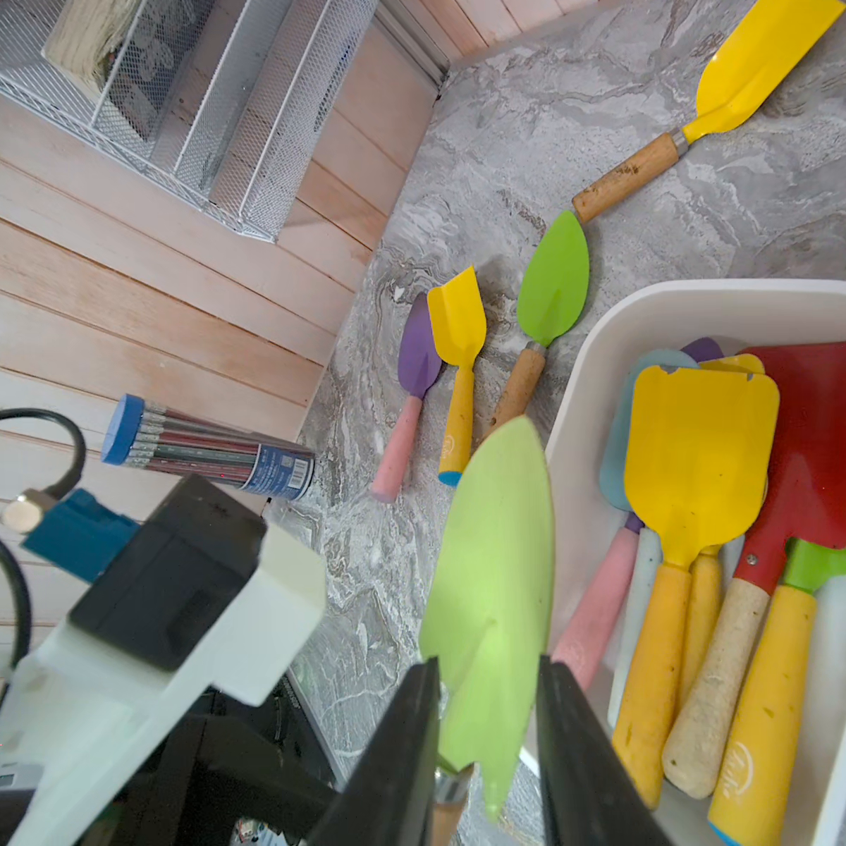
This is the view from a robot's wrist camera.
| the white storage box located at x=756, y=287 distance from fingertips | 0.21 metres |
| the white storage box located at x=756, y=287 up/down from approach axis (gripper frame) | up: 0.04 metres |
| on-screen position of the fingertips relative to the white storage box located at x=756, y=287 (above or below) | below |
